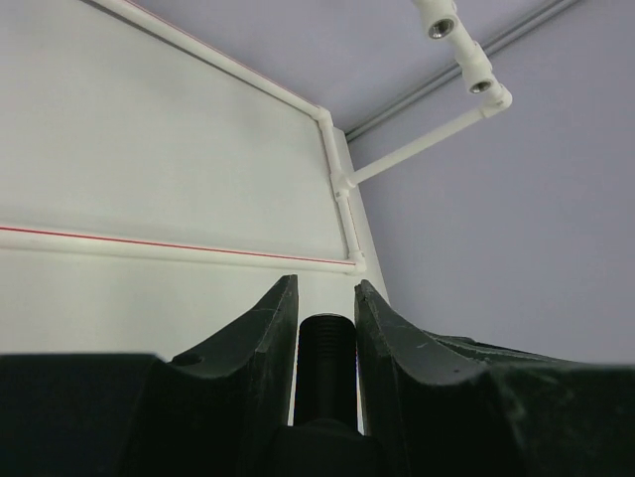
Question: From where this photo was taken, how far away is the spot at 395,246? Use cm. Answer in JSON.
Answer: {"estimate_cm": 95.6}

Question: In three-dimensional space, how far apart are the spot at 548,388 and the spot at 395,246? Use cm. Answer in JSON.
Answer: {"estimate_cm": 93.8}

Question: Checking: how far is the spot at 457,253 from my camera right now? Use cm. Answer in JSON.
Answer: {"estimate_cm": 85.8}

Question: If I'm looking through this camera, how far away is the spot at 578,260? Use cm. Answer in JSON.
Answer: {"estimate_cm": 71.5}

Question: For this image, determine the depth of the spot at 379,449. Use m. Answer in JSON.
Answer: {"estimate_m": 0.074}

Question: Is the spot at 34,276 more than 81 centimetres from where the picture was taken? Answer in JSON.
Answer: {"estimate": false}

